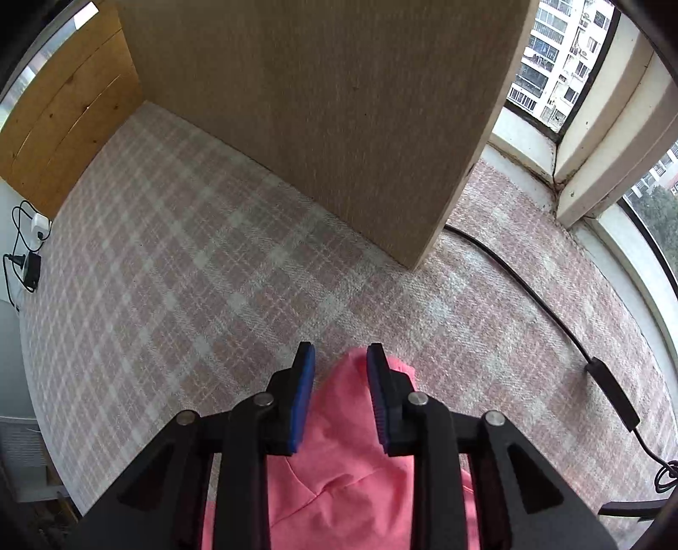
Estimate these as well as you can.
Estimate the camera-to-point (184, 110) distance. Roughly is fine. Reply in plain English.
Maybe 213 millimeters.
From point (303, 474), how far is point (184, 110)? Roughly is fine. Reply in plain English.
Just about 360 millimeters.
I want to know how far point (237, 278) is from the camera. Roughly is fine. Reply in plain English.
Looks like 161 millimeters.
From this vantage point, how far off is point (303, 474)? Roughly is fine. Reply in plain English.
It's 116 millimeters away.
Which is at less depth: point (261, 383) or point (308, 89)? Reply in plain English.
Point (308, 89).
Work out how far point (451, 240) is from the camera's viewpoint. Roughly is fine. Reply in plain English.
I'd say 149 millimeters.
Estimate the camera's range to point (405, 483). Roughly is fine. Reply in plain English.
Roughly 109 millimeters from the viewpoint.
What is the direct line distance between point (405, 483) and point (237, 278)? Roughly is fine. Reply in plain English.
Somewhere around 161 millimeters.
